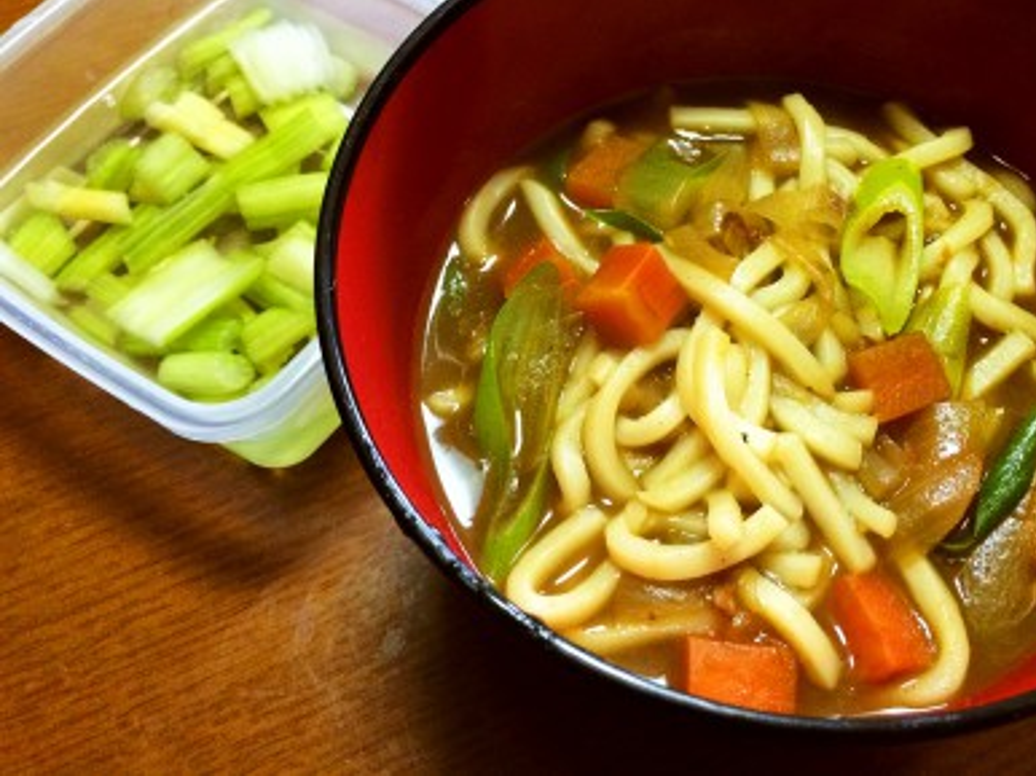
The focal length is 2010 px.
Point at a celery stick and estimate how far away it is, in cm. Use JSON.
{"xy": [232, 178], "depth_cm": 37.6}
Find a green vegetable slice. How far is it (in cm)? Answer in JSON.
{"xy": [522, 412], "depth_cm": 32.1}
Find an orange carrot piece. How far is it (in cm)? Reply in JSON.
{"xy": [878, 626], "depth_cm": 30.2}
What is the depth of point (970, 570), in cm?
31.0
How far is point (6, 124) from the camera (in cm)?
38.8
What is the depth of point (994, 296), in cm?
33.6
